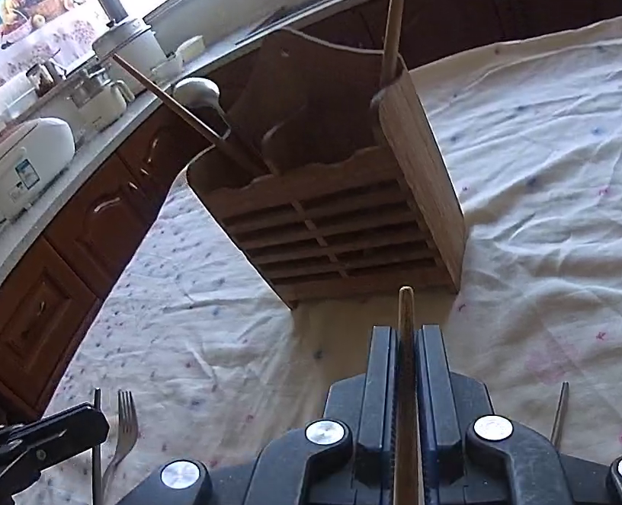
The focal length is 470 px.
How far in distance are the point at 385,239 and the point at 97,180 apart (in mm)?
1163

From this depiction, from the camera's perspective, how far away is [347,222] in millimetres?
284

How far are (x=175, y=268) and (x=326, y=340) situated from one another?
0.268 metres

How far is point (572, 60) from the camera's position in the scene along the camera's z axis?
41.6cm

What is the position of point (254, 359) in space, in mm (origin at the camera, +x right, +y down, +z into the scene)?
(-44, 80, 349)

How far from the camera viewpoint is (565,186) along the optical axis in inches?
12.00

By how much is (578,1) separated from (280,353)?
1.167 metres

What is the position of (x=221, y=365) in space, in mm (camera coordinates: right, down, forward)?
(-73, 89, 363)

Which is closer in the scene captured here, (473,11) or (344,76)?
(344,76)

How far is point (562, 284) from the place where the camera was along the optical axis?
250mm

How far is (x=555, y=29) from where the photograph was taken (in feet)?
3.338

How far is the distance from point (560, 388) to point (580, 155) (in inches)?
7.96

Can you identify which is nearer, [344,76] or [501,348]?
[501,348]

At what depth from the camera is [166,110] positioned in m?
1.484

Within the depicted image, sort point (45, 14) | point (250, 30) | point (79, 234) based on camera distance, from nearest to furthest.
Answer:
point (79, 234) < point (250, 30) < point (45, 14)

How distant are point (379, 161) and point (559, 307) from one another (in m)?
0.133

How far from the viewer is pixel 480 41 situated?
1119 millimetres

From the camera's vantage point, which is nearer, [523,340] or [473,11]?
[523,340]

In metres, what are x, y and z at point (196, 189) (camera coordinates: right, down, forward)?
(-0.078, -0.041, 0.310)

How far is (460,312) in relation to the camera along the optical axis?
0.922 ft

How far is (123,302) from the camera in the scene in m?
0.540

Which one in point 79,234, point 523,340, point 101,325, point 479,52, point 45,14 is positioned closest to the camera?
point 523,340

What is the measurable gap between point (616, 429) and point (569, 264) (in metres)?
0.114
